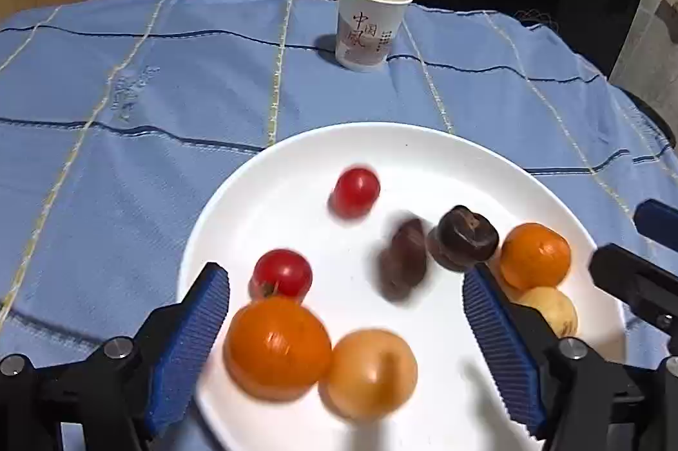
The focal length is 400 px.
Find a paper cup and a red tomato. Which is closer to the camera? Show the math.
Paper cup: pixel (371, 22), depth: about 34.9 cm
Red tomato: pixel (354, 190), depth: about 23.4 cm
Depths: 23.4 < 34.9
Closer: red tomato
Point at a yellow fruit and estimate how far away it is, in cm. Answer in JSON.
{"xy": [369, 373], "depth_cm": 15.2}
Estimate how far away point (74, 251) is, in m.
0.196
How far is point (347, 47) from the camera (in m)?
0.376
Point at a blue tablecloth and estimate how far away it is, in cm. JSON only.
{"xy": [92, 183], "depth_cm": 23.3}
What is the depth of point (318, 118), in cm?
32.7
